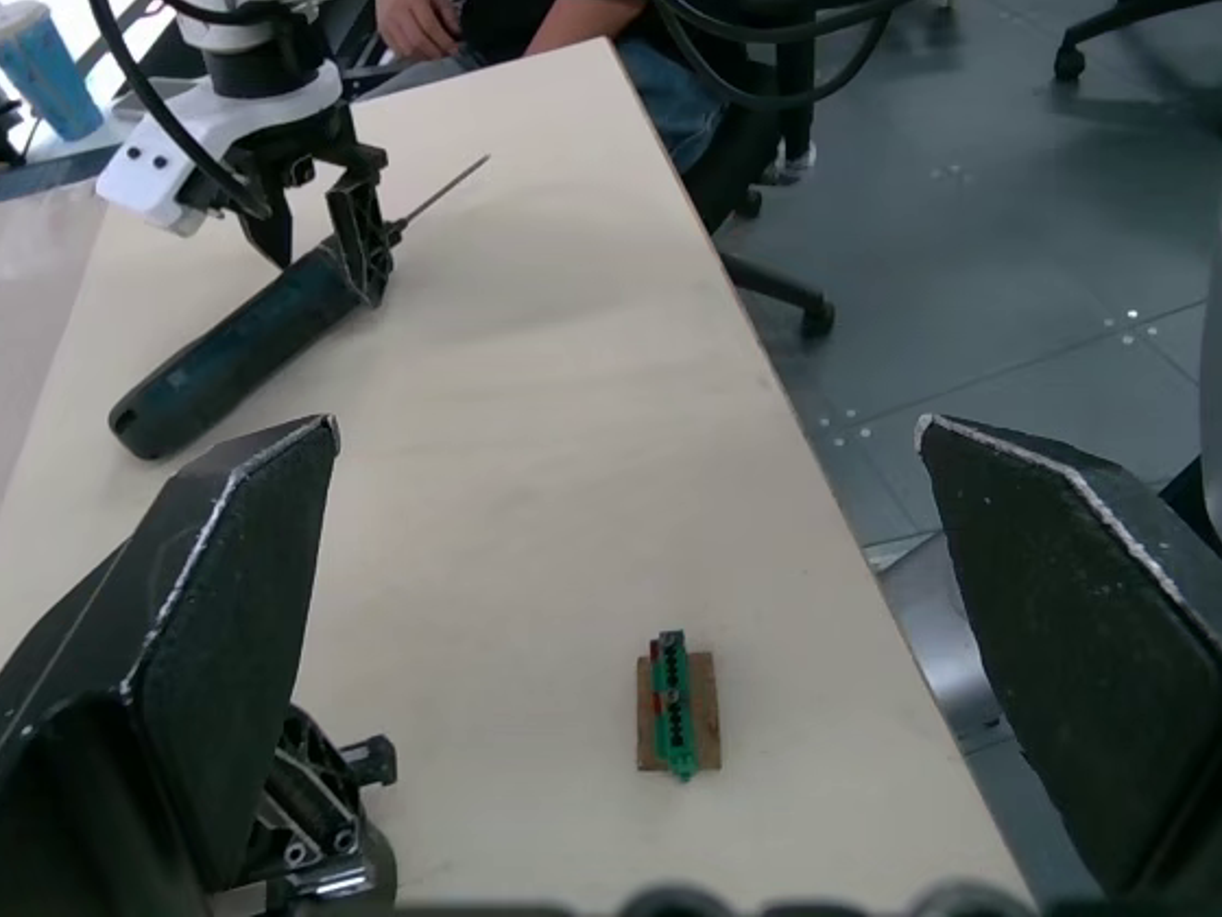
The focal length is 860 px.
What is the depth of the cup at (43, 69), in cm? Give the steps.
Real span ≈ 7.3 cm
Endpoints: (20, 90), (66, 50)
Span in the image = √((66 - 20)² + (90 - 50)²) = 61 px
Distance = focal length · real span / span in the image = 860 · 7.3 / 61 = 102.9 cm
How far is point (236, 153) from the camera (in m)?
0.40
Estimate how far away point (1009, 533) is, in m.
0.08
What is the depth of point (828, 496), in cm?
34.1
